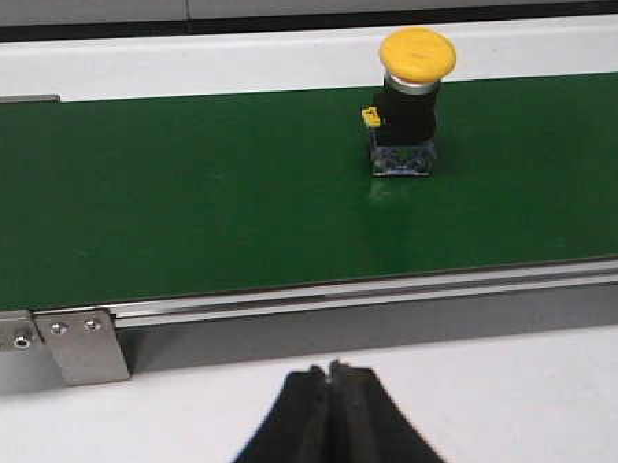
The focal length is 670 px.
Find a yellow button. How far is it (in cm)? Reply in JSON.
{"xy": [414, 54], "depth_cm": 33.2}
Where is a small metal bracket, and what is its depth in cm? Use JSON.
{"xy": [82, 344], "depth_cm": 33.7}
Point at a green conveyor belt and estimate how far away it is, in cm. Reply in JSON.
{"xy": [100, 202], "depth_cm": 36.0}
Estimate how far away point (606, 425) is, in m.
0.374
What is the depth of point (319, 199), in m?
0.369
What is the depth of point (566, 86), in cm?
43.9
